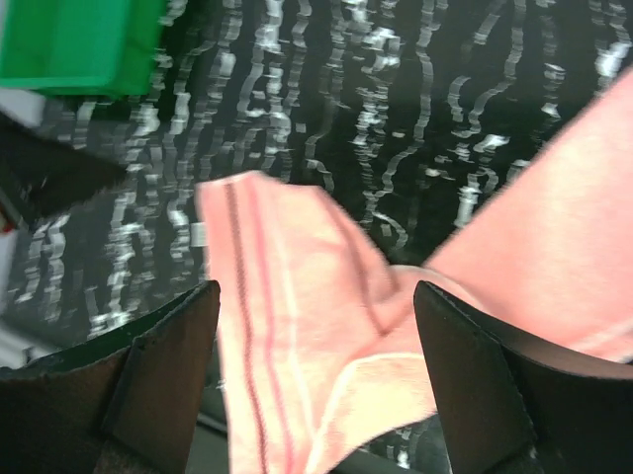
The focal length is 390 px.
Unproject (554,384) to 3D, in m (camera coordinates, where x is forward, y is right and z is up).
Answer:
(0.061, 0.037, -0.023)

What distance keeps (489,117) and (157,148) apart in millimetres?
379

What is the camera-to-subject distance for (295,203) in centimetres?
38.7

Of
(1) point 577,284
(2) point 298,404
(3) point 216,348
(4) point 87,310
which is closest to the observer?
(1) point 577,284

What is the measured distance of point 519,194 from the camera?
309mm

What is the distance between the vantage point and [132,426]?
0.080 meters

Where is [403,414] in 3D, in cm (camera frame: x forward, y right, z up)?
(30.0, 6.4, -13.5)

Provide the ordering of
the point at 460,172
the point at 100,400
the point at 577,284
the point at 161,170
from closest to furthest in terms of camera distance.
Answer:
the point at 100,400, the point at 577,284, the point at 460,172, the point at 161,170

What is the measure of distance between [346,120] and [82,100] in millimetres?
412

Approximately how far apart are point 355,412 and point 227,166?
0.938ft

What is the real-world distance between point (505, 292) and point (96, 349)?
11.60 inches

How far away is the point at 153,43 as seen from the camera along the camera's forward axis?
487 mm

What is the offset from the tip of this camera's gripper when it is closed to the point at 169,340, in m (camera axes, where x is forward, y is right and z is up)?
(-0.049, -0.037, -0.006)

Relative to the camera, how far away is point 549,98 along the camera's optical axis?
1.018 feet

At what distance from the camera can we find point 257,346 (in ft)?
1.288

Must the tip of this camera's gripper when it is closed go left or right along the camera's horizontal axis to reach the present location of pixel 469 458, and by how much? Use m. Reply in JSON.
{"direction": "right", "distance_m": 0.039}

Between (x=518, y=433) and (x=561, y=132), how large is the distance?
304 mm

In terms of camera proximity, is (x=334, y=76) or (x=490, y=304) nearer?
(x=490, y=304)

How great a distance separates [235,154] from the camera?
1.415 feet

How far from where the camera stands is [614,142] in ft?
0.935

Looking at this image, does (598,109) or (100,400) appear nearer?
(100,400)

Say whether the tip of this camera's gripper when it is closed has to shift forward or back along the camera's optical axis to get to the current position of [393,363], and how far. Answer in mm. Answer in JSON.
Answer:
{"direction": "forward", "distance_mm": 136}

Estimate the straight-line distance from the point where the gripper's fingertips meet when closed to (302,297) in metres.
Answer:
0.228

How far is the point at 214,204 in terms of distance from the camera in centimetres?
43.4

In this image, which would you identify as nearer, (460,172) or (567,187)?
(567,187)

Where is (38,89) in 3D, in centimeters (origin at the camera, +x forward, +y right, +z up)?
(50.7, -37.4, 20.2)

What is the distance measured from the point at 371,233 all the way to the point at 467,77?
16.1 cm
